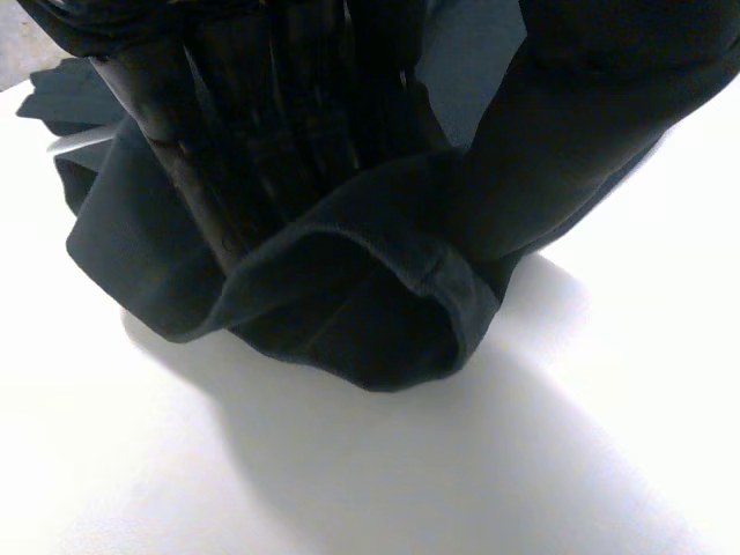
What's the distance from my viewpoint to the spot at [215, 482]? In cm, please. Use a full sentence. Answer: Relative to the camera, the spot at [215, 482] sits at a depth of 23.3 cm.
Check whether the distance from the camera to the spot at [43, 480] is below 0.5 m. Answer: yes
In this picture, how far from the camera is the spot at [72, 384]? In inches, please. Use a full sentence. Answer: The estimated depth of the spot at [72, 384] from the camera is 10.9 in.
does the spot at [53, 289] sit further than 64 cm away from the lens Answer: no
